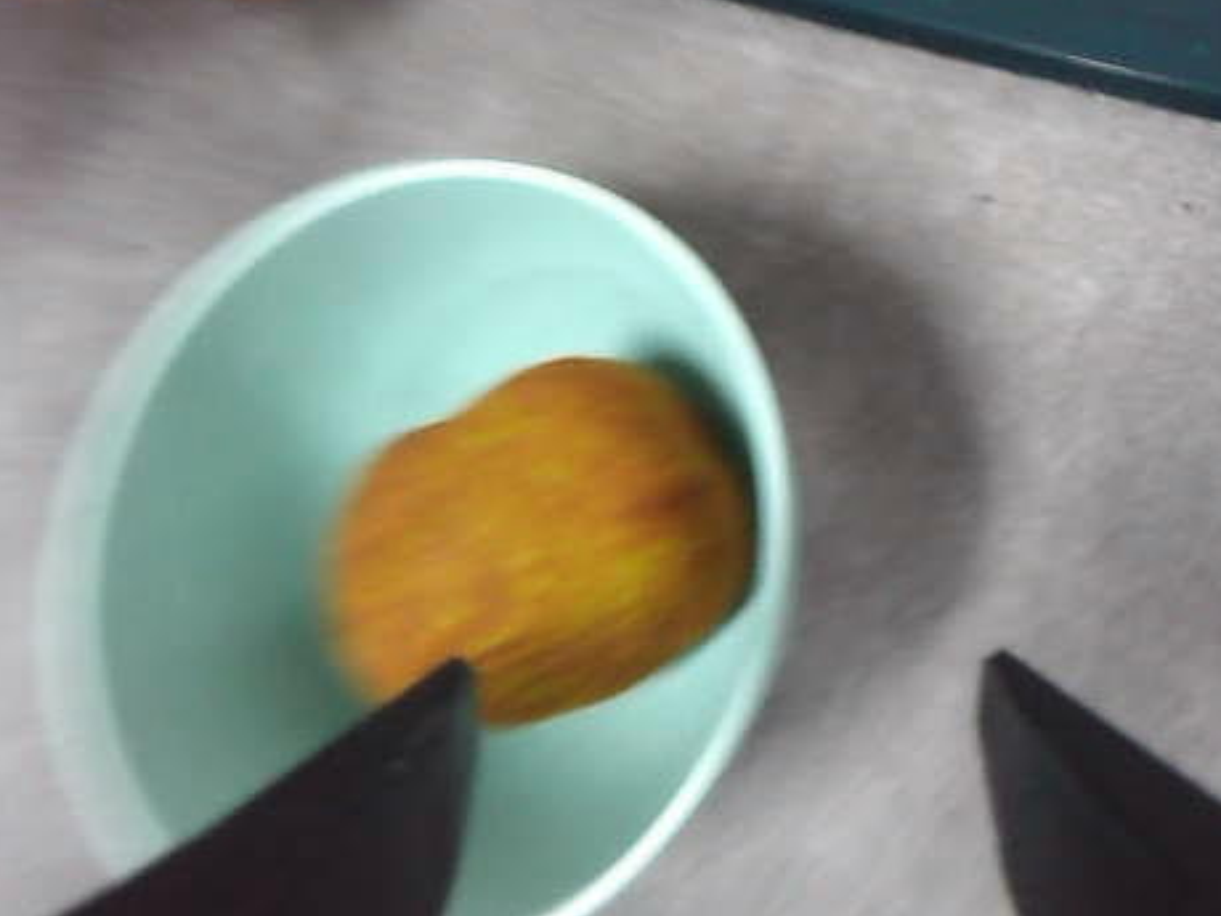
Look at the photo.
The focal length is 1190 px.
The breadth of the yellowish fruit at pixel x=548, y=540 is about 70mm.
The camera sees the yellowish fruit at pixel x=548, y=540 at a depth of 180mm.
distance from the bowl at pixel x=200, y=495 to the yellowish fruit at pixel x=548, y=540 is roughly 68mm
